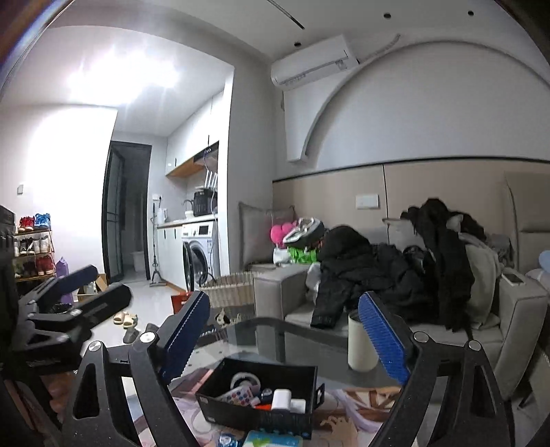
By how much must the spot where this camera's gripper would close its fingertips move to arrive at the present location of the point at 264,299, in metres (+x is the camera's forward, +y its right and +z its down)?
(0.844, -0.098, 0.253)

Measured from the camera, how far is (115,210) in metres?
2.44

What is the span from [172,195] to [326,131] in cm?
244.8

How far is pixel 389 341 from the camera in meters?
0.08

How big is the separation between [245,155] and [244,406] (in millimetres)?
1721

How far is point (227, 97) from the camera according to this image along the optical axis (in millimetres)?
1516

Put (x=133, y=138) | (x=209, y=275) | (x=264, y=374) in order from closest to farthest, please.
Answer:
(x=264, y=374) → (x=209, y=275) → (x=133, y=138)

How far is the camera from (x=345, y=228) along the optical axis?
1.16m

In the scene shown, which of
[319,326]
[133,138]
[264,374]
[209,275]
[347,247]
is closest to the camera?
[264,374]

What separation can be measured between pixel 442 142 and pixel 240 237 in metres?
1.65

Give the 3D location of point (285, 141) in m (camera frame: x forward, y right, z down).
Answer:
(1.838, 0.008, -0.913)

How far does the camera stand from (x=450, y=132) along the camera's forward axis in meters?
0.96

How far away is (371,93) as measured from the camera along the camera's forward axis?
1.29 meters

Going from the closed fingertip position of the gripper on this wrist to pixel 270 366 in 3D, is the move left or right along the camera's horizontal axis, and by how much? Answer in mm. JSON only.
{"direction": "left", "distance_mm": 26}

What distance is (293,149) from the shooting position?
170.5 centimetres

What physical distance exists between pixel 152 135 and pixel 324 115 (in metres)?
2.65

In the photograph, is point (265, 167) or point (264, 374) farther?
point (265, 167)

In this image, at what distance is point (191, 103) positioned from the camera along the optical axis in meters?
2.02

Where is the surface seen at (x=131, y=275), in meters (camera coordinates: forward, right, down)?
(2.666, -2.435, 0.582)

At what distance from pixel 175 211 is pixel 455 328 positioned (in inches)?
133.29

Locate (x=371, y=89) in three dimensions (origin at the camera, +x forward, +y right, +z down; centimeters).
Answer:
(128.2, 70.3, -120.5)

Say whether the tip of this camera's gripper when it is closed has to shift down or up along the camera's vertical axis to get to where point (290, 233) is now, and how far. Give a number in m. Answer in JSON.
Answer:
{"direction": "up", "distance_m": 0.073}

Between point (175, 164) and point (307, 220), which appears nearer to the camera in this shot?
point (307, 220)

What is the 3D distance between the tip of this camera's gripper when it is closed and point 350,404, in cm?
30.8

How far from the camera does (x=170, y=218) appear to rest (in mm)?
2835

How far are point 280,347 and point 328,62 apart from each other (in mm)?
1918

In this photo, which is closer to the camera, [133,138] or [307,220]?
[307,220]
